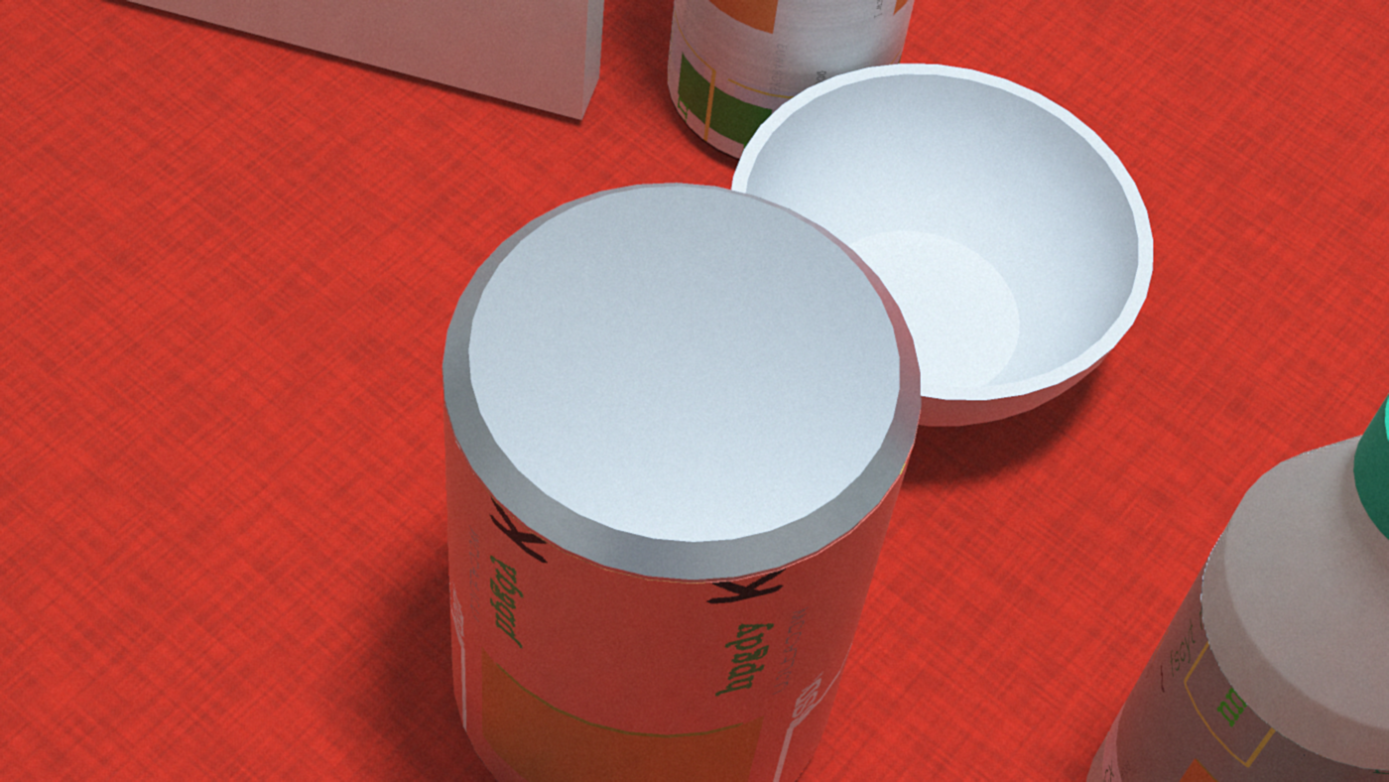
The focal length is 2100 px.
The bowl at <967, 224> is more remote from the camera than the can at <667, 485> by 166 millimeters.
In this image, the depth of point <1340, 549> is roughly 305 millimeters.
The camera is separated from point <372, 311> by 455 millimeters.
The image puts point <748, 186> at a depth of 439 millimeters.
